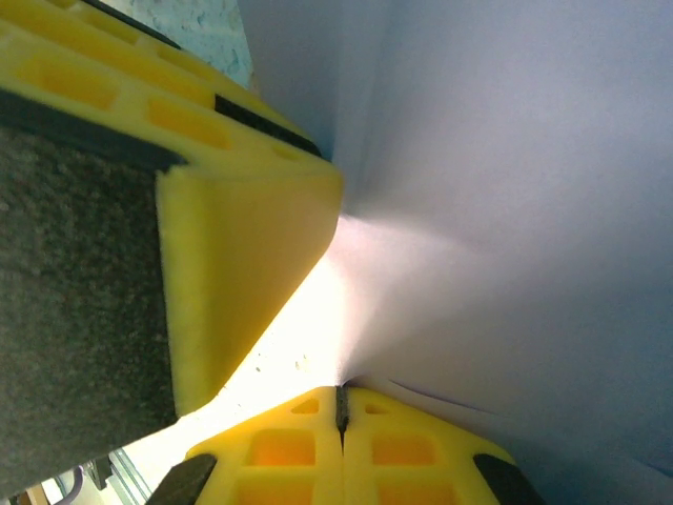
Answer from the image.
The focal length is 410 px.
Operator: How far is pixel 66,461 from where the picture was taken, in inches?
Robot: 1.9 inches.
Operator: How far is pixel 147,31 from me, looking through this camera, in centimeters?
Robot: 7.5 centimeters.
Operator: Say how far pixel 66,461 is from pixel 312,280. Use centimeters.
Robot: 5.4 centimeters.
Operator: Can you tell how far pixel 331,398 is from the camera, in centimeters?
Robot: 8.3 centimeters.
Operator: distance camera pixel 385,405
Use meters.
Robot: 0.079 meters.
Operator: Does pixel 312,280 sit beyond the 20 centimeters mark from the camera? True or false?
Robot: False.
